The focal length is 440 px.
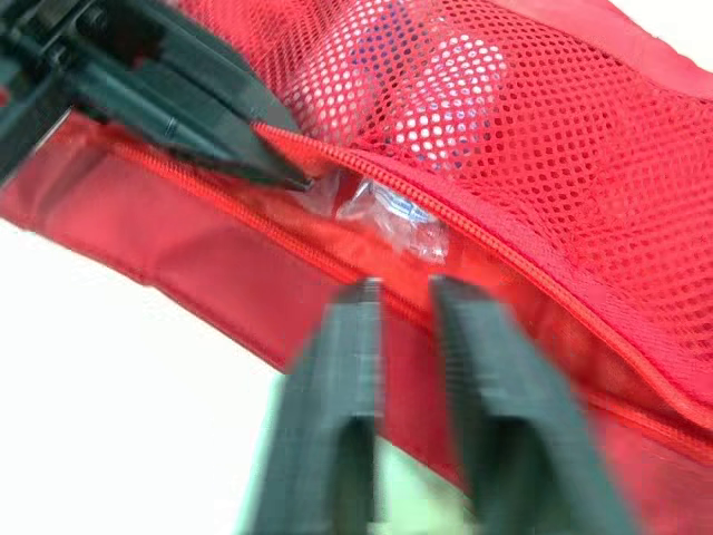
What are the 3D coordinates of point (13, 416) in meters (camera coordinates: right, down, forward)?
(-0.108, 0.047, 0.134)

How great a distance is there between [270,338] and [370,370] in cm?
6.7

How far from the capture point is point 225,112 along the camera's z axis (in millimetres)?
119

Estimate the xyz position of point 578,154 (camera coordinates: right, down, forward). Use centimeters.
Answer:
(6.4, -3.2, 12.6)

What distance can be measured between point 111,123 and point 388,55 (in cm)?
8.6

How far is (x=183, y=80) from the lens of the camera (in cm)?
11.8

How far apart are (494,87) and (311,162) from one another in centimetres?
6.0

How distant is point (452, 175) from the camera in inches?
4.80

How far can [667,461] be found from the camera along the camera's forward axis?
97 millimetres

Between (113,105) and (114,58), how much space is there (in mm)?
16

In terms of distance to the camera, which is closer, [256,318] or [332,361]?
[332,361]

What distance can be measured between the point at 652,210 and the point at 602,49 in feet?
0.182

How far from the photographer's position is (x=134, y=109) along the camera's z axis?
113mm

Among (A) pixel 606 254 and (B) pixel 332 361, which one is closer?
(B) pixel 332 361

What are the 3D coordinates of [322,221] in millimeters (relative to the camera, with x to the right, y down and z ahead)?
(-11, -13, 126)

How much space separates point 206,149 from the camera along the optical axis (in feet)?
0.381

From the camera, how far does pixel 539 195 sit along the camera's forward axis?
0.122 m

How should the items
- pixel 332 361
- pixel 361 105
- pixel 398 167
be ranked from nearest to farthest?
pixel 332 361, pixel 398 167, pixel 361 105

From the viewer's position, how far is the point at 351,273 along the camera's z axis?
120 mm

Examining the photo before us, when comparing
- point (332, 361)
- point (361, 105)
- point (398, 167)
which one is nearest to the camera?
point (332, 361)

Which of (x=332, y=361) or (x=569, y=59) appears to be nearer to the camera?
(x=332, y=361)

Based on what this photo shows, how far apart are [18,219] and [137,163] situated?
40 mm

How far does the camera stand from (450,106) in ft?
0.416
